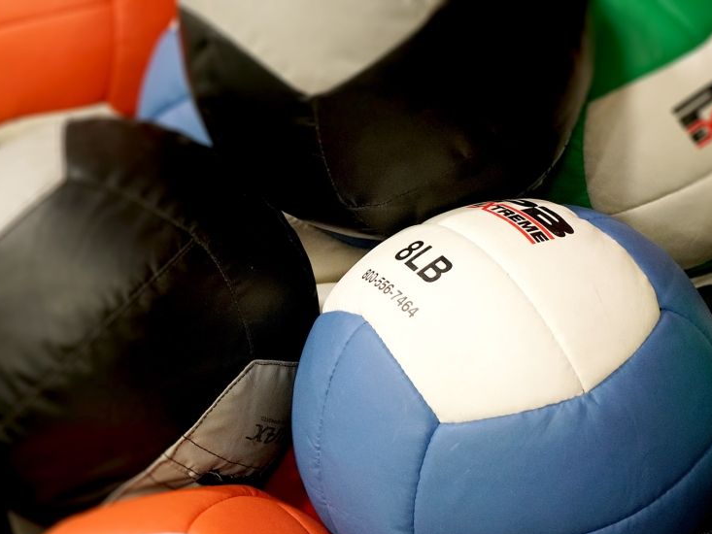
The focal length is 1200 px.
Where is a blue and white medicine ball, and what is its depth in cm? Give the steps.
Location: (514, 415)
Edge pixels: (326, 523), (701, 306)
Size in pixels = √((701 − 326)² + (523 − 306)²) = 433 px
Real size ≈ 22.0 cm
Distance from the camera = focal length × real size / size in pixels = 1200 × 22.0 / 433 = 61.0 cm
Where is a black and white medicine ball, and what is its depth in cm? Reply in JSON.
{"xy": [102, 319], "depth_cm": 62.9}
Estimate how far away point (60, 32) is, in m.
0.795
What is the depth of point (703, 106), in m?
0.665
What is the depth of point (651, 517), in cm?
60.2
